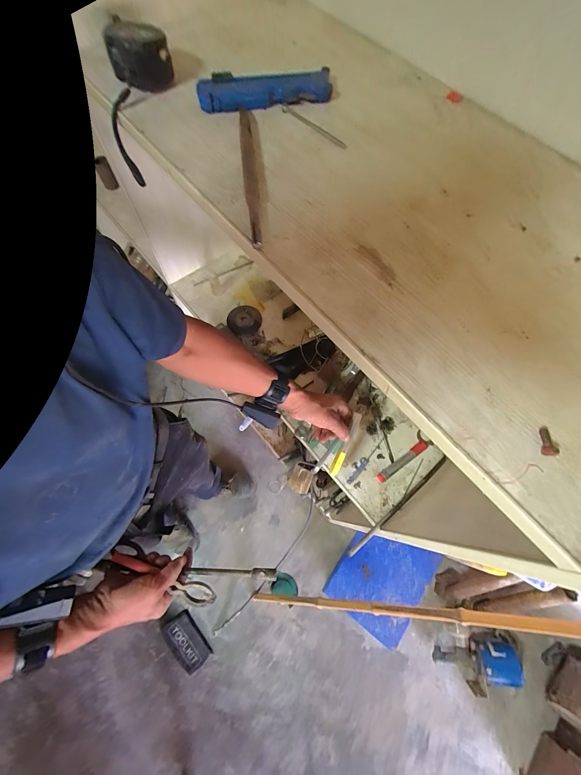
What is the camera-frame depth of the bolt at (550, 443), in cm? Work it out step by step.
Edges: (545, 426), (548, 456)
Physical size across the view ≈ 2.3 cm
Size in pixels = √((548 - 545)² + (456 - 426)²) = 30 px
Focal length ≈ 300 px
Depth = focal length × physical size / size in pixels = 300 × 2.3 / 30 = 23.0 cm
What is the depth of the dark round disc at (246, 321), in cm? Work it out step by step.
Edges: (226, 321), (262, 321)
Physical size across the view ≈ 9.5 cm
Size in pixels = 262 - 226 = 36 px
Depth = focal length × physical size / size in pixels = 300 × 9.5 / 36 = 79.2 cm
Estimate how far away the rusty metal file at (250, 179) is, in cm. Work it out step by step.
Edges: (244, 109), (257, 248)
Physical size across the view ≈ 15.1 cm
Size in pixels = √((257 - 244)² + (248 - 109)²) = 140 px
Depth = focal length × physical size / size in pixels = 300 × 15.1 / 140 = 32.4 cm
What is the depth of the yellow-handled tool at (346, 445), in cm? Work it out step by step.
Edges: (361, 414), (332, 477)
Physical size across the view ≈ 13.5 cm
Size in pixels = √((361 - 332)² + (477 - 414)²) = 69 px
Depth = focal length × physical size / size in pixels = 300 × 13.5 / 69 = 58.7 cm
